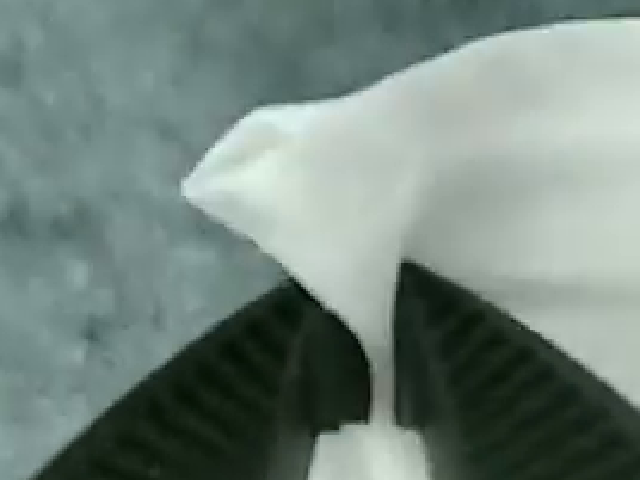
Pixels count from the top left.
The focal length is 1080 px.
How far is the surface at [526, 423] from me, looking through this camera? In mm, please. About 104 mm.
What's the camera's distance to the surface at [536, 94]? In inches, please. About 4.7 in.
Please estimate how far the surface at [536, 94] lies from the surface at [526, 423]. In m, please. About 0.038 m.
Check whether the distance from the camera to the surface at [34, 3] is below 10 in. Yes.
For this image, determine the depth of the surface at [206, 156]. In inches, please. About 5.4 in.
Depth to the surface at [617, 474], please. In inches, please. About 3.8 in.
